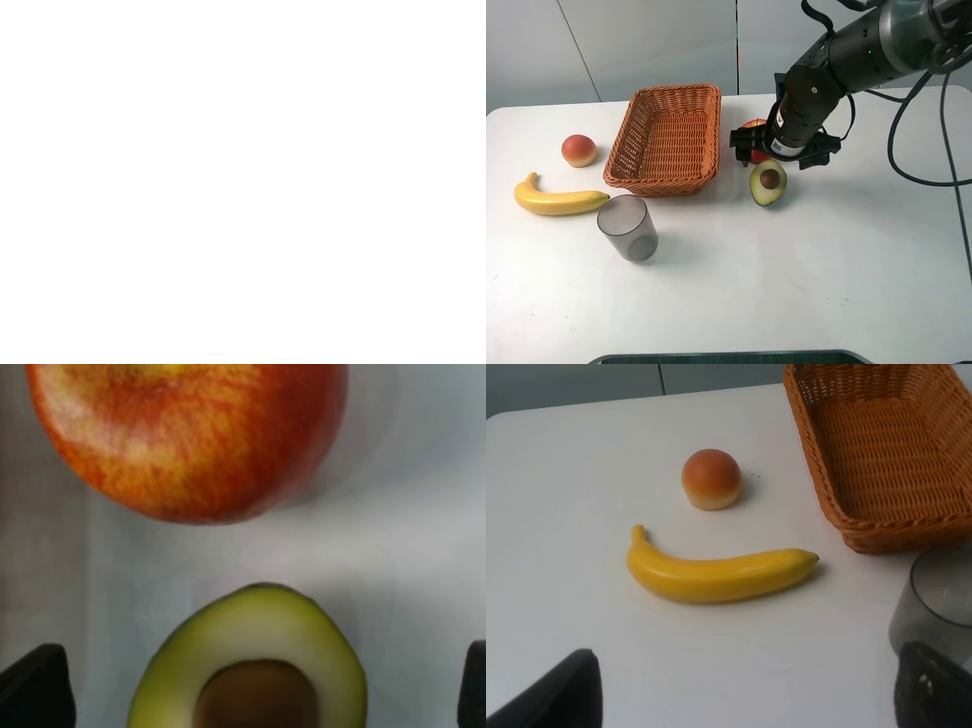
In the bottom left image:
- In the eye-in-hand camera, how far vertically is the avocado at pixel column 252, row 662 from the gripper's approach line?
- Down 6 mm
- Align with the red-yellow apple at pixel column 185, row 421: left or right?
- Left
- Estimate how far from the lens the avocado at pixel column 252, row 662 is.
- About 129 mm
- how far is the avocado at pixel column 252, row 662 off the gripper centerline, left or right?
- Left 3 mm
